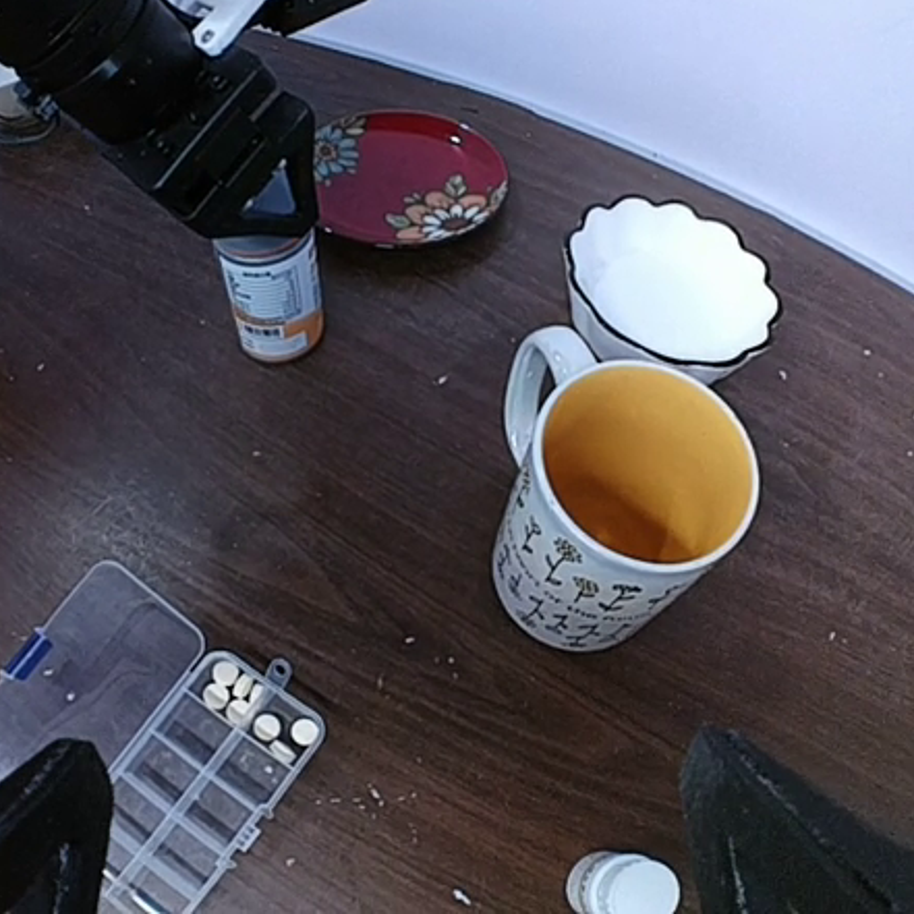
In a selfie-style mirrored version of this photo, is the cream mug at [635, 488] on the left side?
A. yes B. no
A
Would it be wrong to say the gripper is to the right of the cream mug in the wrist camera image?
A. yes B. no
A
